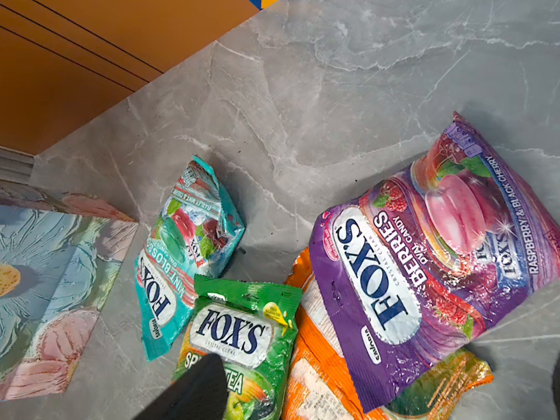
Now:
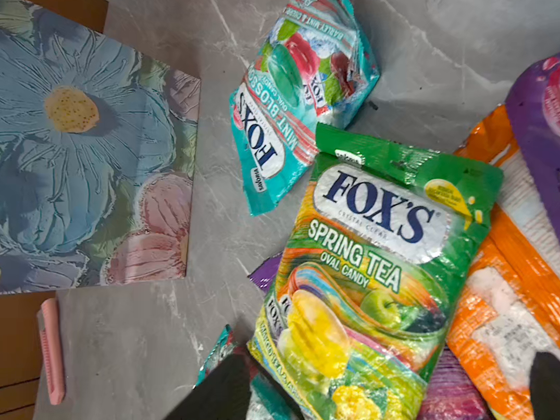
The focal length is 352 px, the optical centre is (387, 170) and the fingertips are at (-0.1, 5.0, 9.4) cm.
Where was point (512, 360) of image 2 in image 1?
out of view
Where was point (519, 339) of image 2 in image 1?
[322, 405]
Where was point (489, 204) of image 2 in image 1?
[292, 314]
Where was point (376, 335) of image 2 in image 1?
out of view
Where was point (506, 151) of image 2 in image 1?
[311, 274]
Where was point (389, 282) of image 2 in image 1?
[235, 387]
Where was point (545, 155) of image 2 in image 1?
[325, 274]
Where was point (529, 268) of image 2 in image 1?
[323, 353]
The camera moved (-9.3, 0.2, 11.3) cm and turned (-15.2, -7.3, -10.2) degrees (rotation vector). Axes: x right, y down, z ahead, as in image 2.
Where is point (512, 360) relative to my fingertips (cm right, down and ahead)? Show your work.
Same point in image 1: out of view, so can't triangulate
Estimated depth ≈ 16.4 cm
Right of the camera ≈ 5.9 cm
Down from the camera ≈ 8.3 cm
From the fingertips = (right, down, depth) − fingertips = (5.9, 8.3, 16.4) − (-0.1, 5.0, 9.4) = (6.0, 3.3, 7.0) cm
Would the fingertips close on that exact spot? no
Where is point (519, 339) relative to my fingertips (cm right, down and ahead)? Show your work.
Same point in image 1: (322, 405)
Lens distortion: small
Without the rotation = (322, 405) rotated by (15.2, 7.3, 10.2) degrees = (345, 276)
Shift in x = 345 − 519 = -174 px
Pixels from centre = 345 − 387 = -42 px
Depth = (focal length × move right − pixels from centre × move ahead) ÷ shift = (352 × (-9.3) − (-42) × 11.3) ÷ (-174) = (-3273.6 − (-474.6)) ÷ (-174) = -2799 ÷ (-174) = 16.1 cm
Right of the camera ≈ 6.1 cm
Down from the camera ≈ 7.3 cm
From the fingertips = (right, down, depth) − fingertips = (6.1, 7.3, 16.1) − (-0.1, 5.0, 9.4) = (6.2, 2.3, 6.7) cm
Would the fingertips close on that exact spot? no
